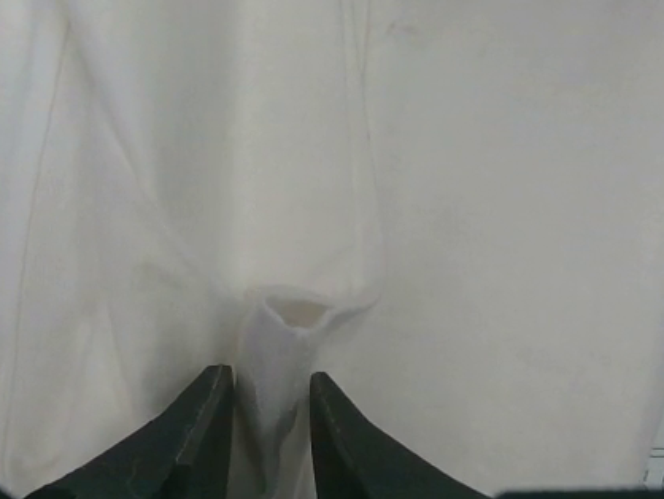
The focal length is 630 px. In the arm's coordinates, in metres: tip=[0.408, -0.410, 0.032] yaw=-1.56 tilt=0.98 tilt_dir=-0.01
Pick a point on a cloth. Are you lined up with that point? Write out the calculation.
Cloth: pixel (96, 159)
Spot straight below the gripper: (266, 382)
Gap right in the image: about -0.042 m
Gap up in the image: about 0.054 m
Image right, in the arm's axes = (cos(yaw), sin(yaw)) = (cos(-1.56), sin(-1.56)) = (0.011, -1.000)
Image up, in the arm's axes = (-sin(yaw), cos(yaw)) = (1.000, 0.011)
Move = gap right * image right + gap up * image up = -0.042 * (0.011, -1.000) + 0.054 * (1.000, 0.011) = (0.054, 0.043) m
Target = tip + move = (0.408, -0.410) + (0.054, 0.043) = (0.462, -0.367) m
Length of the move = sqrt(0.054^2 + 0.043^2) = 0.069 m
Lined up (within 0.02 m)? 0.069 >= 0.02, so no
